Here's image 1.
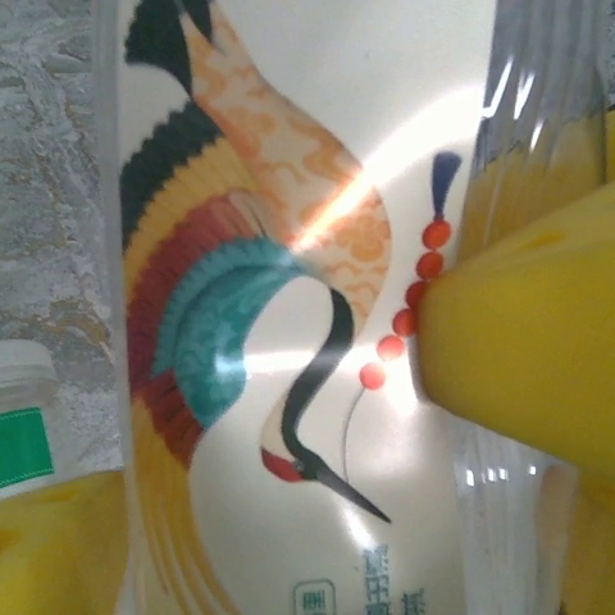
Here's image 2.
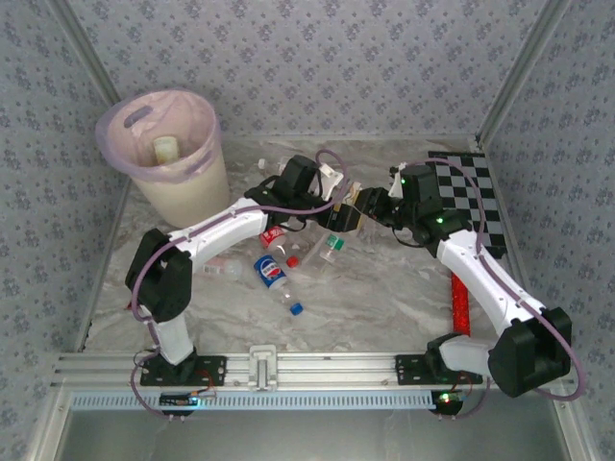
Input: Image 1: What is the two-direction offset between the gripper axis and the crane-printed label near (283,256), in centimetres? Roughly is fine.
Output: left: 1 centimeter and up: 5 centimeters
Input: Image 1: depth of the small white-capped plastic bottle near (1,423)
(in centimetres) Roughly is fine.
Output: 19 centimeters
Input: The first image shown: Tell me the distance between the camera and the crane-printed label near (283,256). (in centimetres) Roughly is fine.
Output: 7 centimeters
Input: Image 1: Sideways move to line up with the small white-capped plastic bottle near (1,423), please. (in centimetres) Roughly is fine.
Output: left: 12 centimeters
